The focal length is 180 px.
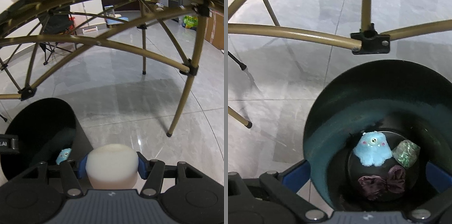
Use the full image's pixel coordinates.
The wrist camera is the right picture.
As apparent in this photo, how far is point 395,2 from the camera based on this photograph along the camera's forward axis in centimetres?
72.7

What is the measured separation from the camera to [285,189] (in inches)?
3.15

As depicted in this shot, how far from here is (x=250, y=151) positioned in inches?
21.11

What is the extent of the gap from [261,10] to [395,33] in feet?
3.450

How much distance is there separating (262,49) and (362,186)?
693 mm

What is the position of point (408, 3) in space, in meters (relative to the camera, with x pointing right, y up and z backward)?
(0.305, 0.524, -0.712)

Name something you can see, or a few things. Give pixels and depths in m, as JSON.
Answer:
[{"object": "black bin", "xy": [391, 91], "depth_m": 0.297}, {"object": "green crumpled wrapper", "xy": [405, 152], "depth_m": 0.395}, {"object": "dark purple scrap", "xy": [382, 183], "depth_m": 0.394}, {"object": "blue plush toy", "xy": [373, 149], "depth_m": 0.426}]

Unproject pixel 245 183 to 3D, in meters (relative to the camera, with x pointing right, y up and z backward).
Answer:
(-0.051, -0.036, -0.080)

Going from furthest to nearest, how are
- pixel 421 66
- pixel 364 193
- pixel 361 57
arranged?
pixel 361 57 → pixel 364 193 → pixel 421 66

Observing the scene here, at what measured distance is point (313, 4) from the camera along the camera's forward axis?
0.817 metres

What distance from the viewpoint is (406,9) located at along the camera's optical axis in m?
0.691

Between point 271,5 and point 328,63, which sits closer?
point 328,63

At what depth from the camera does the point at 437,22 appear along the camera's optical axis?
0.173 m

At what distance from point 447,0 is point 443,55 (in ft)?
1.496

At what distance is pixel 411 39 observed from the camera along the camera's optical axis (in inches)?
23.90

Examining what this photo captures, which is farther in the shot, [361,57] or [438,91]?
[361,57]

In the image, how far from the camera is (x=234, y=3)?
0.541 ft

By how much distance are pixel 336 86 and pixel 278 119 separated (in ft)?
1.221
